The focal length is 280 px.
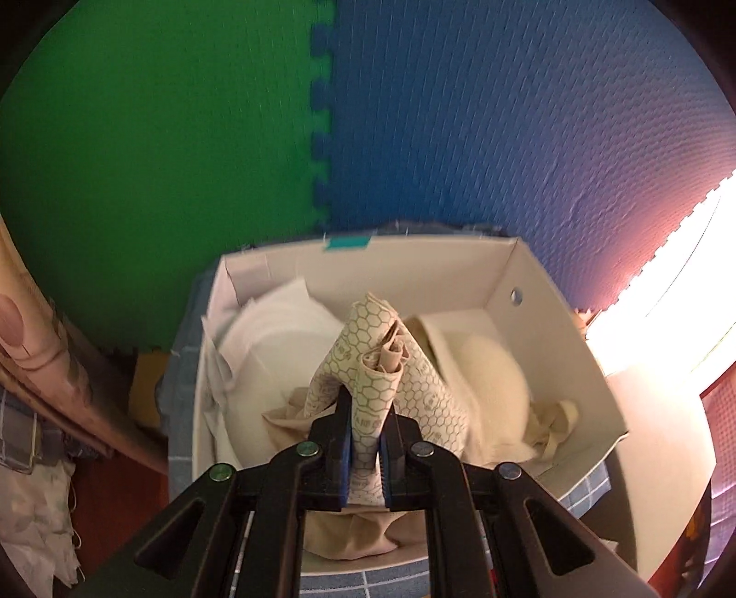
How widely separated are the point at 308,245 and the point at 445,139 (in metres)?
0.250

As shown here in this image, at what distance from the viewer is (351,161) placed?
33.0cm

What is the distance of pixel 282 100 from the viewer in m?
0.246

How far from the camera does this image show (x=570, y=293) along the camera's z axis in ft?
2.039

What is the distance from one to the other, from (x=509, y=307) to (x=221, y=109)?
0.416 m

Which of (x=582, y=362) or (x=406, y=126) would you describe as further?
(x=406, y=126)

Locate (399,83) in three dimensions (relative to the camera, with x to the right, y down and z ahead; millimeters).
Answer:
(42, -269, 242)

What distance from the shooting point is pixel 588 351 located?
18.7cm

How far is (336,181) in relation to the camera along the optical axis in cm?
35.3

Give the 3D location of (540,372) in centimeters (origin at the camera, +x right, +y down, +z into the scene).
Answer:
(18.8, 5.9, 25.4)

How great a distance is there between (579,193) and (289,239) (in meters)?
0.526

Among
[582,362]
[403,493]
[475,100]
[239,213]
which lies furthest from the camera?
[239,213]

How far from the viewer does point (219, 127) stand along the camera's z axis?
0.834 feet

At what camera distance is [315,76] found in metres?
0.226

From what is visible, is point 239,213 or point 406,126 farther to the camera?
point 239,213

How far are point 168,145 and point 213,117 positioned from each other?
0.245ft

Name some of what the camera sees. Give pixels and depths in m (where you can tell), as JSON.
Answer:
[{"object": "white cardboard box", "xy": [520, 270], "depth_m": 0.271}, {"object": "blue checked cloth", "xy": [177, 382]}]

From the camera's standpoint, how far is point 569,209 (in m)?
0.403
